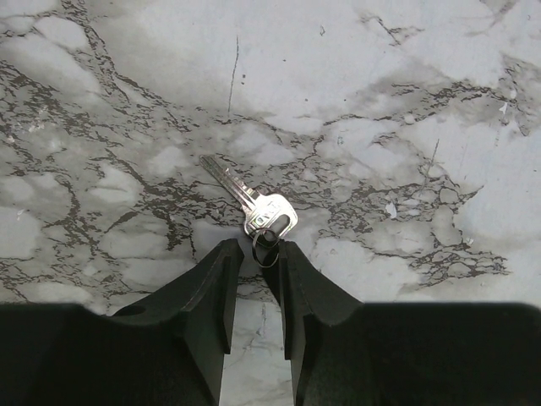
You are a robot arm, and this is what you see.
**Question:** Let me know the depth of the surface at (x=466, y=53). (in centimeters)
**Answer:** 16.9 cm

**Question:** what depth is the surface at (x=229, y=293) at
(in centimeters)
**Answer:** 13.1 cm

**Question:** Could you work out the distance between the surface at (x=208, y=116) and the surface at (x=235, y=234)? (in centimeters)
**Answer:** 5.4 cm

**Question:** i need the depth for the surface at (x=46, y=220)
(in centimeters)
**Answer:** 13.3 cm

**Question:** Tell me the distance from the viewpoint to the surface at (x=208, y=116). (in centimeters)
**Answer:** 14.3 cm

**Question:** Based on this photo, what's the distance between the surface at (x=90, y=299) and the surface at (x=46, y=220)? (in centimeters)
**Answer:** 3.7 cm

